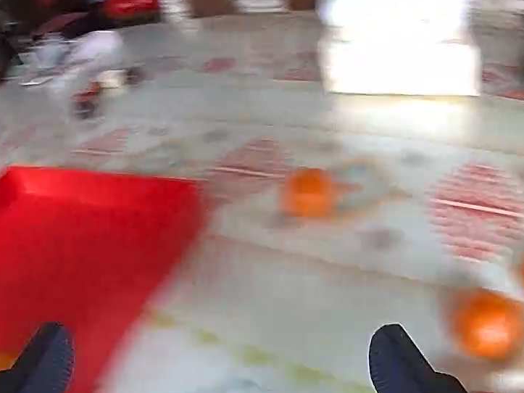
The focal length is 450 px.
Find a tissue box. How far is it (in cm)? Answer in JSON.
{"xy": [446, 67], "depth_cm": 34.8}
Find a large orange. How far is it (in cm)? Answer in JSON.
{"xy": [309, 192], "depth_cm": 27.8}
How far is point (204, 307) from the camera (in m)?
0.258
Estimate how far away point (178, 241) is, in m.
0.283
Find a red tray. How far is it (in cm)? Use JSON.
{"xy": [55, 244], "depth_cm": 33.9}
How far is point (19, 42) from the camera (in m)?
3.146
